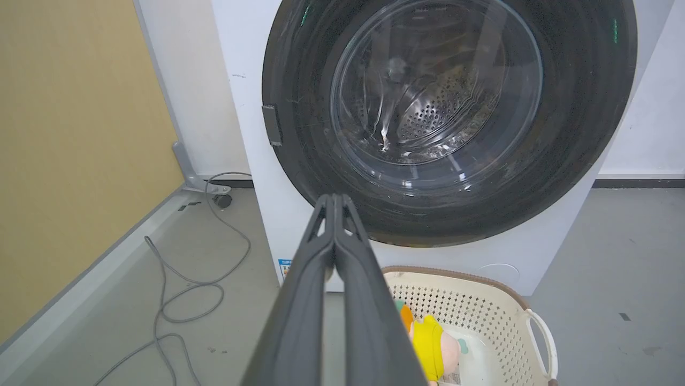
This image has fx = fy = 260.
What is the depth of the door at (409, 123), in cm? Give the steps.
True span ≈ 49.6 cm
Edges: (265, 123), (618, 123)
Apparent span = 618 - 265 = 353 px
Distance from the camera = focal length × true span / apparent span = 260 × 49.6 / 353 = 36.5 cm
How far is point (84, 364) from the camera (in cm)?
56.7
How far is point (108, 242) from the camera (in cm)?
77.8
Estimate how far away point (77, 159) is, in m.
0.681
